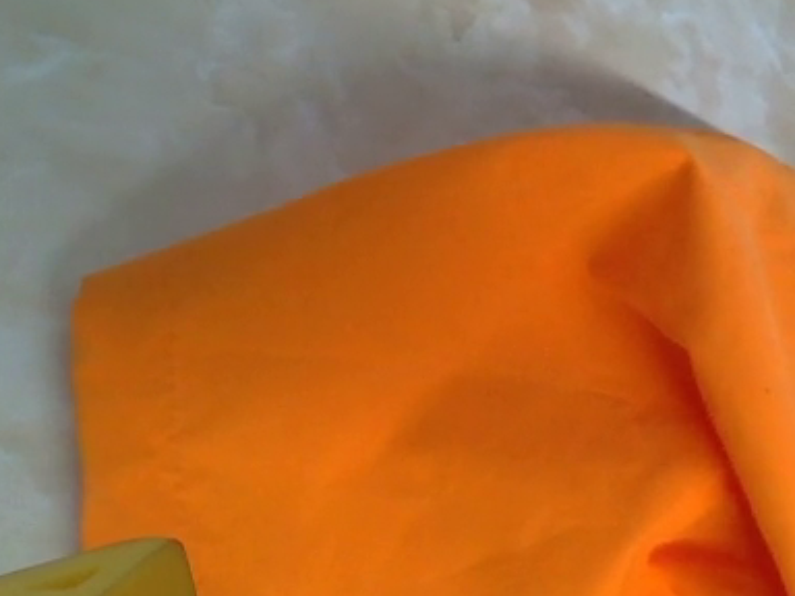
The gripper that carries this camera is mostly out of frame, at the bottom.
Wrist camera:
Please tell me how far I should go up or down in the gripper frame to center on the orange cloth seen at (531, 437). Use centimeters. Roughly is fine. down by 5 centimeters
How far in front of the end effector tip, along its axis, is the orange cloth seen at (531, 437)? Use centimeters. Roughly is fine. 10 centimeters
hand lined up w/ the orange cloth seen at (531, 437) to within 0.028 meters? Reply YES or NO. NO
